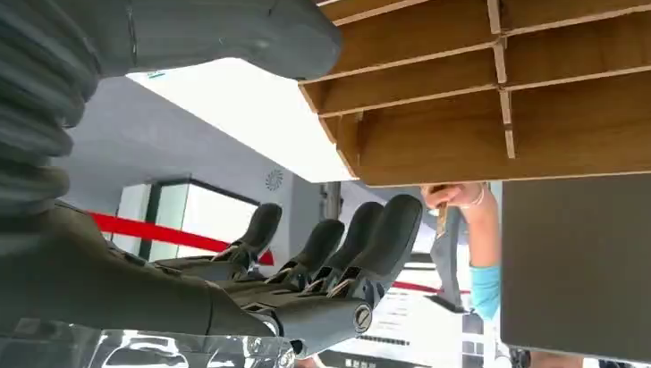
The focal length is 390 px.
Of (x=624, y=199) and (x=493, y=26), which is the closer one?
(x=493, y=26)

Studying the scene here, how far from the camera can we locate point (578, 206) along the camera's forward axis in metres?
0.307

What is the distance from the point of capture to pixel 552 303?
273 mm

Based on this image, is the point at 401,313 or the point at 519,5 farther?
the point at 401,313

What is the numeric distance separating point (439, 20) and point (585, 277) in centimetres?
21.7

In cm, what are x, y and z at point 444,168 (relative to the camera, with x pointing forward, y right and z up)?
(24.6, 7.6, 1.0)

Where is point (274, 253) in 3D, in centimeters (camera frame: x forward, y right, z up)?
(152.1, -19.8, -27.4)

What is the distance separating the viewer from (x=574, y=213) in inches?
12.00

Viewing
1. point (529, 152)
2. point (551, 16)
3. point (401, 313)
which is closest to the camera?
point (551, 16)

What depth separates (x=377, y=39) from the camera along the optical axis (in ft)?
0.676

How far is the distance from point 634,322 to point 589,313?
2.5 centimetres

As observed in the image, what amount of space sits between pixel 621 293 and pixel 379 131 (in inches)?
7.98

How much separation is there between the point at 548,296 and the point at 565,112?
0.454ft

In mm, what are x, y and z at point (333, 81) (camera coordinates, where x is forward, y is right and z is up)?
(240, 5, 63)

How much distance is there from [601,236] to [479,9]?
8.30 inches

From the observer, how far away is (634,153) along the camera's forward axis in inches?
7.75

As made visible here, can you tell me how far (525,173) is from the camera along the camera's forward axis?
221 millimetres

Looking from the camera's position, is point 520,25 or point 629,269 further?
point 629,269

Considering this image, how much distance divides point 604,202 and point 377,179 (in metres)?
0.190

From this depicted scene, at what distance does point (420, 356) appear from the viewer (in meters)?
7.450

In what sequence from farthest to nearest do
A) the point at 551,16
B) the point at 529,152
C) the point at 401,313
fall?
the point at 401,313
the point at 529,152
the point at 551,16

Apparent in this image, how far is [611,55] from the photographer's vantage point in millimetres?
173

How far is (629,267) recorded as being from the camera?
0.266m
